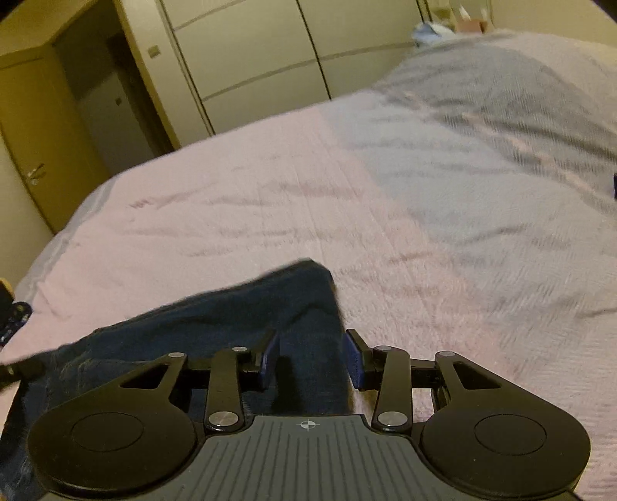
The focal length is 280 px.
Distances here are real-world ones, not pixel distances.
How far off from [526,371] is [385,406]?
141 millimetres

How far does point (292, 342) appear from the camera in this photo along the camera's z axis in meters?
0.16

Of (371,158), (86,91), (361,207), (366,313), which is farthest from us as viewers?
(86,91)

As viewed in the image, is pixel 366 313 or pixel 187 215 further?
pixel 187 215

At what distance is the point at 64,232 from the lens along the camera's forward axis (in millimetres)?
836

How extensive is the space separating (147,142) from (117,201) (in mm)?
2777

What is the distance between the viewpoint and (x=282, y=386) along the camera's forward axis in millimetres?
142

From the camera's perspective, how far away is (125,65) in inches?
92.39

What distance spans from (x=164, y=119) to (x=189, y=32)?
712mm

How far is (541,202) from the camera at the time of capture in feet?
0.77

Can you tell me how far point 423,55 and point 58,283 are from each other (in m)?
1.34

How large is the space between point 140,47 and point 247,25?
845 mm

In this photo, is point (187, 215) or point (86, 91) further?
point (86, 91)

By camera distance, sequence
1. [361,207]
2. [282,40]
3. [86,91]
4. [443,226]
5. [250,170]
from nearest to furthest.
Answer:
[443,226], [361,207], [250,170], [282,40], [86,91]

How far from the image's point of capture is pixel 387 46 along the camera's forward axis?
1.56 metres

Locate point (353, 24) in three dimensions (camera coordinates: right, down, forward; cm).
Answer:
(34.3, -168.6, 146.5)

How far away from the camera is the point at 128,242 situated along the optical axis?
1.728 feet

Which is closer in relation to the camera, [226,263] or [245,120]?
[226,263]

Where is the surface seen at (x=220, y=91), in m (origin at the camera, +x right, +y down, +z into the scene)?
(-0.608, -1.262, 1.747)

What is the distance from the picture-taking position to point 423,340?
0.18m

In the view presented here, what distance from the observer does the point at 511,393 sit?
0.06 metres

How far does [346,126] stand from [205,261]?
0.47 meters

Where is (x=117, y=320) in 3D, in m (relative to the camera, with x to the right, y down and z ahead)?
(-0.259, 0.075, 0.333)
